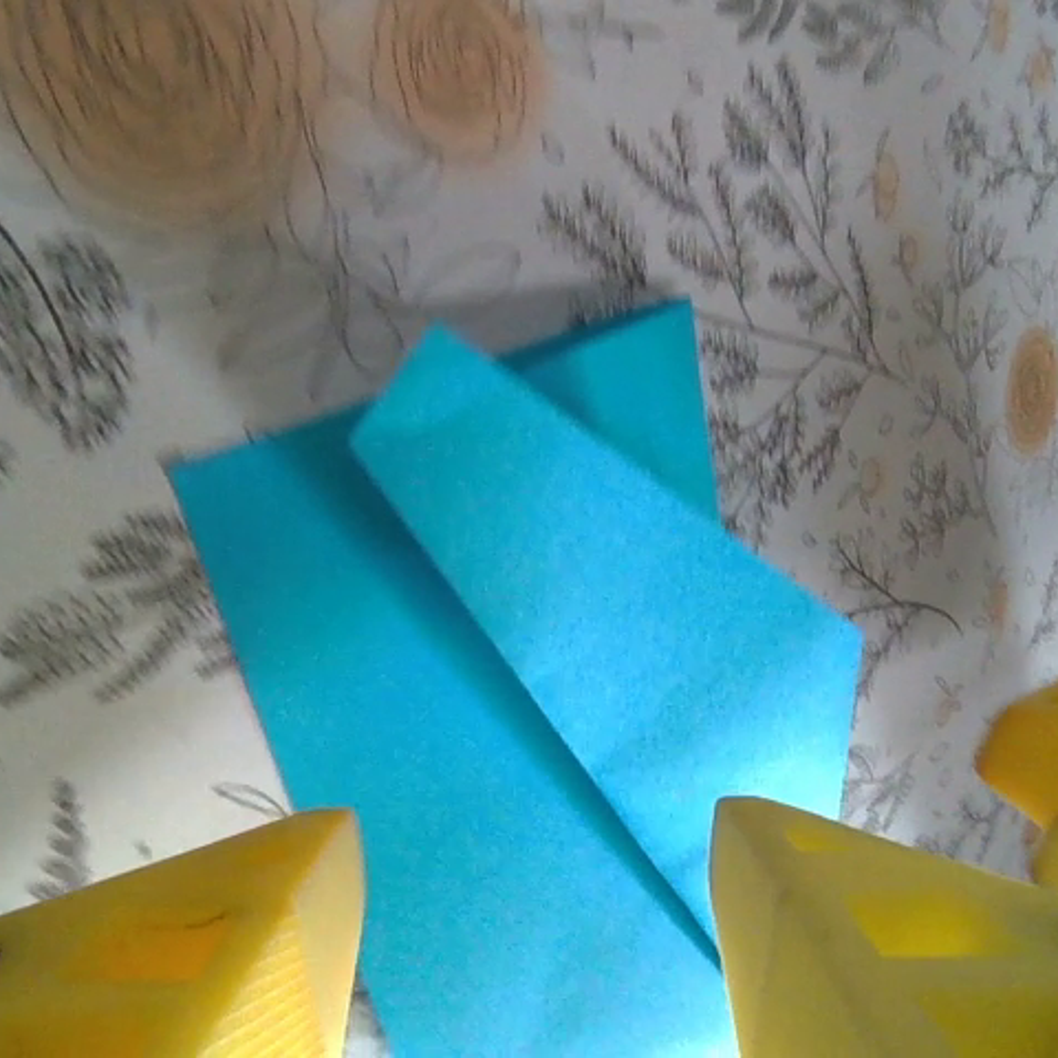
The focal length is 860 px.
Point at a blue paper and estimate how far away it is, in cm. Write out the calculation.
Position in the image: (686, 671)
Opposite edges: (516, 674), (712, 520)
Apparent size = √((712 - 516)² + (674 - 520)²) = 249 px
Physical size ≈ 3.6 cm
Depth = focal length · physical size / apparent size = 860 · 3.6 / 249 = 12.4 cm
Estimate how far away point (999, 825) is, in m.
0.295
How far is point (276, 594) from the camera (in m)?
0.114
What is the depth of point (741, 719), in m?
0.144
